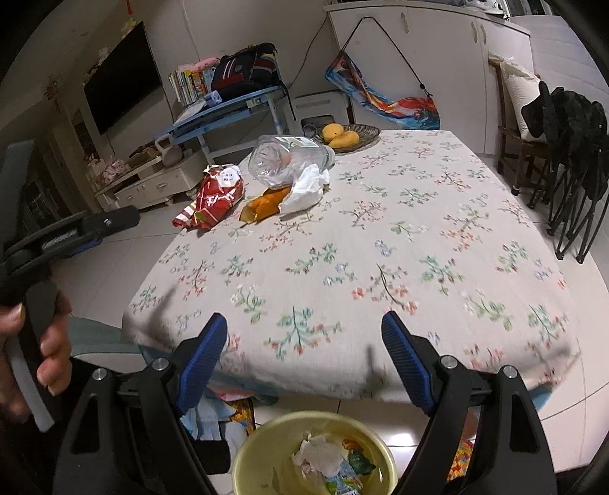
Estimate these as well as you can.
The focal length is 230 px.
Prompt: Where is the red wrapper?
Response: The red wrapper is on the table with the floral cloth, next to the clear plastic container.

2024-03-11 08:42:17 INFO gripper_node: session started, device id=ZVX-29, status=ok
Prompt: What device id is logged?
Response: The logged device id is ZVX-29.

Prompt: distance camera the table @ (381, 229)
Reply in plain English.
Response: Roughly 231 millimeters from the viewpoint.

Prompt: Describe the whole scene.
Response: A table with a floral cloth stands in a tiled room, with wrappers, a crumpled tissue, a clear plastic container and a dish of yellow fruit at its far end. A yellowish bin holding some rubbish is on the floor in front, between the black and blue gripper jaws. Behind the table are a blue desk, white cabinets, a wall-mounted screen and a chair.

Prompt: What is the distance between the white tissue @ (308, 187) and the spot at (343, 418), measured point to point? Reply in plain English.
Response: ~293 millimeters

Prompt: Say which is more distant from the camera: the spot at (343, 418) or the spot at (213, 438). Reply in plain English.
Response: That would be the spot at (213, 438).

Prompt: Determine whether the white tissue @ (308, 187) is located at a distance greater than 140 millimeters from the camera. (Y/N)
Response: Y

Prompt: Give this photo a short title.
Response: Tidying a floral-covered table

